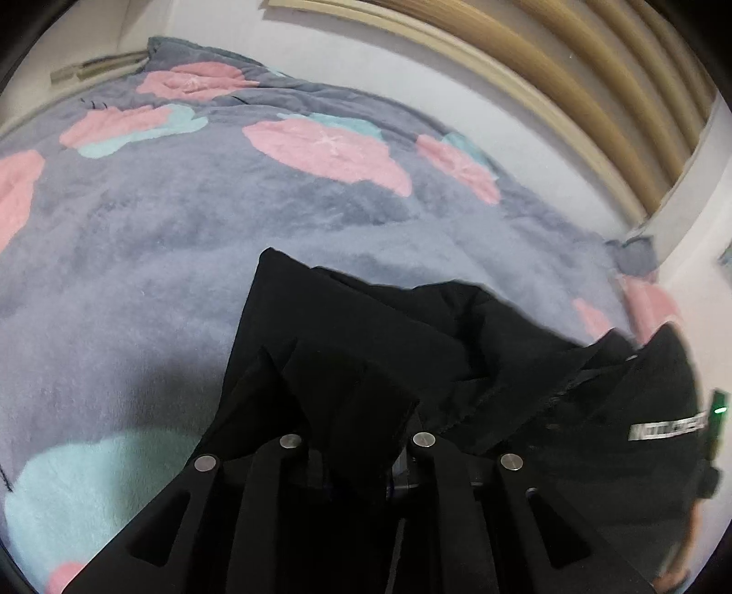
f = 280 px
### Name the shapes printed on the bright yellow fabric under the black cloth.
The fabric is grey, with flower shapes.

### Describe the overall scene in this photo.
A black piece of fabric, possibly a garment, is bunched up on a soft grey surface patterned with pink and light teal flower shapes. Dark gripper jaws with round metal fasteners reach in from the bottom edge and appear to be at the fabric. Behind, there is a white surface and a tan, ridged panel at the upper right.

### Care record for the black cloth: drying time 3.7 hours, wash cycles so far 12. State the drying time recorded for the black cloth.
The recorded drying time for the black cloth is 3.7 hours.

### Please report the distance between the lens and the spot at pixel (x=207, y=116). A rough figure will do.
30 cm

